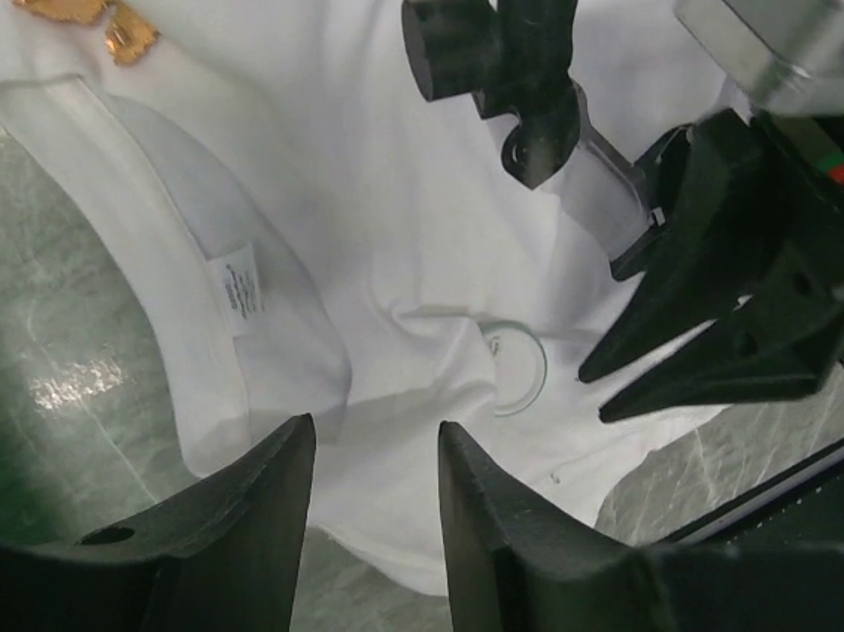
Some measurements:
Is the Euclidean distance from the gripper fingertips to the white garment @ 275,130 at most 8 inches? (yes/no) yes
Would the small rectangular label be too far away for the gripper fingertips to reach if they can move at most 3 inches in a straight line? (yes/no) yes
